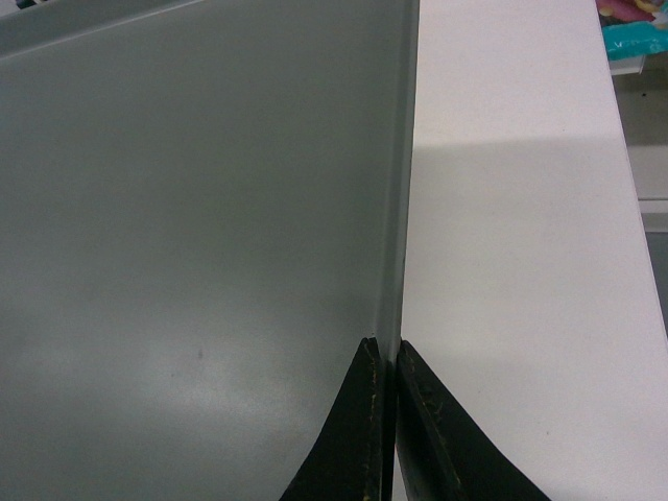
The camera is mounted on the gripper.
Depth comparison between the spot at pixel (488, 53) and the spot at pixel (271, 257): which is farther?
spot at pixel (488, 53)

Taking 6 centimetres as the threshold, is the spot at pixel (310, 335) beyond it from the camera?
yes

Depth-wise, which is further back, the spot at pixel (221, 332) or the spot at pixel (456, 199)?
spot at pixel (456, 199)

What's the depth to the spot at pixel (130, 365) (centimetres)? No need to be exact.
13

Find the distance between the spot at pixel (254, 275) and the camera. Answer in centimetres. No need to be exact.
13

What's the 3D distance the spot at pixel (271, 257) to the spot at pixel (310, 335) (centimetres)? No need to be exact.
3

